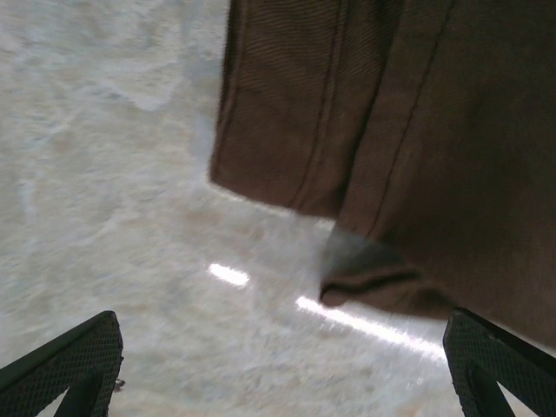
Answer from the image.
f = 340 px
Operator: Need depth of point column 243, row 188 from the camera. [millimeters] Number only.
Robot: 153
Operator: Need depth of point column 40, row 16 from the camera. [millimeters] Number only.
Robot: 147
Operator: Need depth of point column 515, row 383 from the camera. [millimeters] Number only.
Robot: 67
